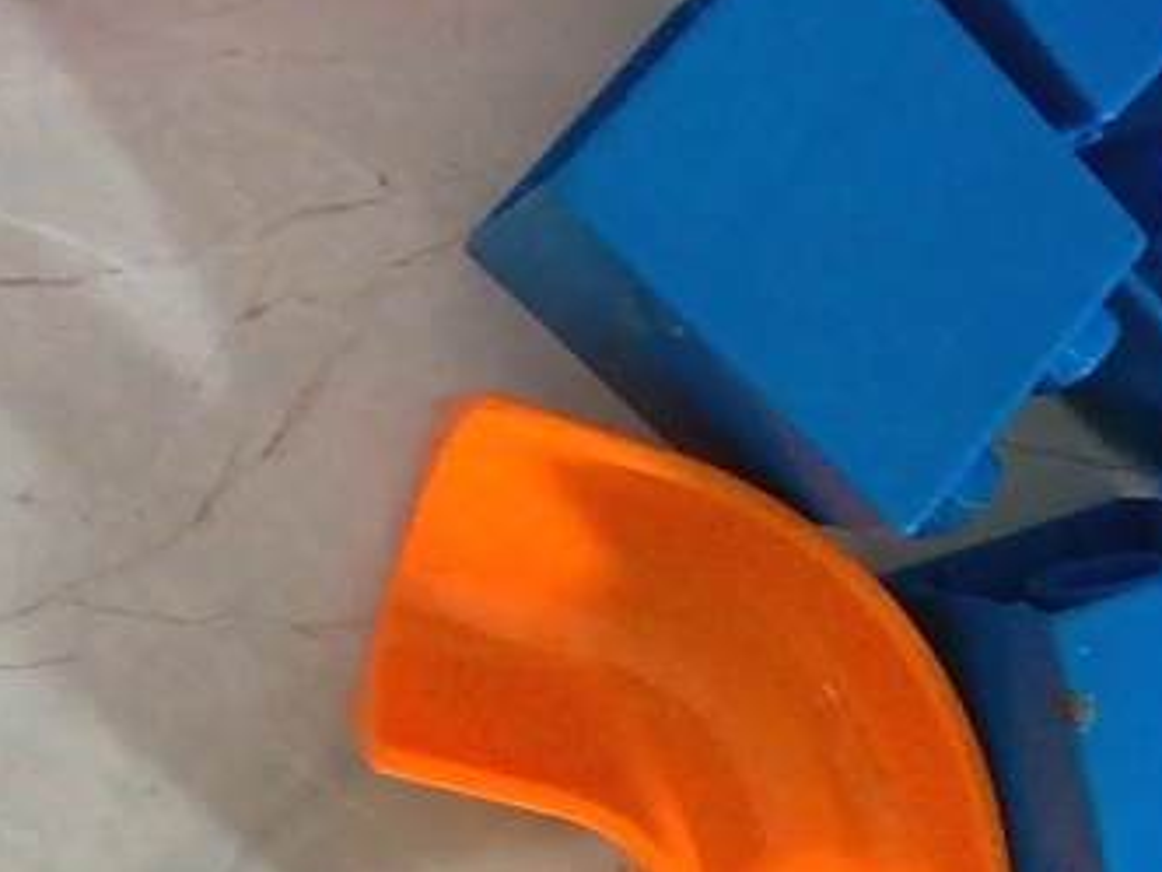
- For my lab report, what is the width of the blue brick at (810, 232)? In millimetres, please. Number only.
= 39
- How far away does the curved orange lego at (624, 646) sit from the point where this was shot? In millimetres, please. Number only.
= 125
- Could you tell me how far apart the blue brick at (810, 232) and the curved orange lego at (624, 646) really are? In millimetres, please. Number only.
= 42
- Find the distance between the blue brick at (810, 232) and the camera. In millimetres, please. Number only.
= 101
